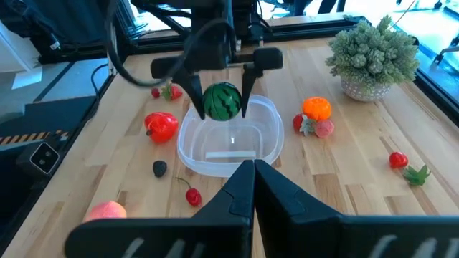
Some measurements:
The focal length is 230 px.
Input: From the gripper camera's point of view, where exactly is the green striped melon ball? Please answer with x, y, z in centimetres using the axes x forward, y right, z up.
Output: (33.3, -1.7, 4.9)
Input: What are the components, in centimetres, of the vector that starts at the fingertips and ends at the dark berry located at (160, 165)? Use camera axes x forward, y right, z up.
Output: (28.0, -13.4, -4.2)
